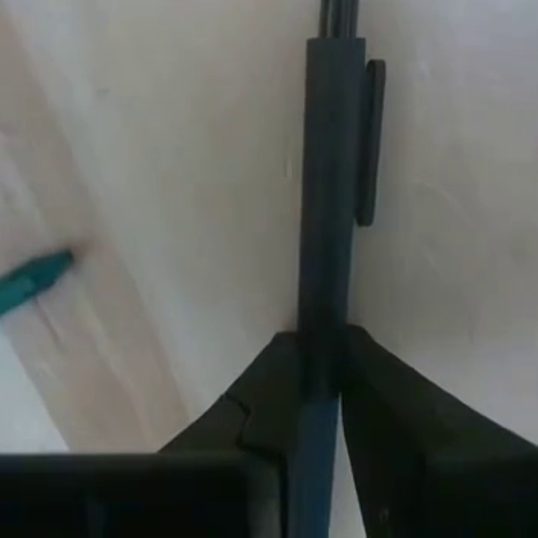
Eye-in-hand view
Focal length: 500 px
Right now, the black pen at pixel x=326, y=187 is 4 centimeters from the gripper tips.
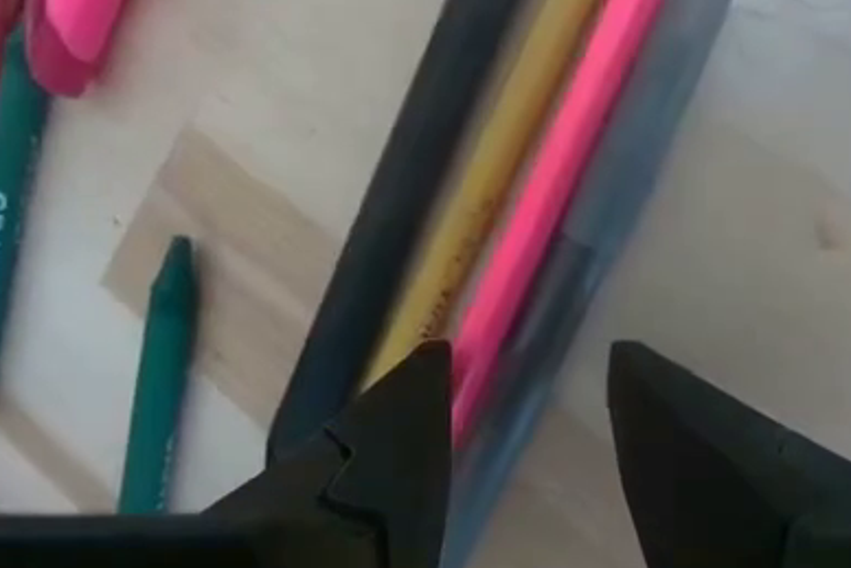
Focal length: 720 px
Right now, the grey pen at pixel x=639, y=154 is 4 centimeters from the gripper tips.
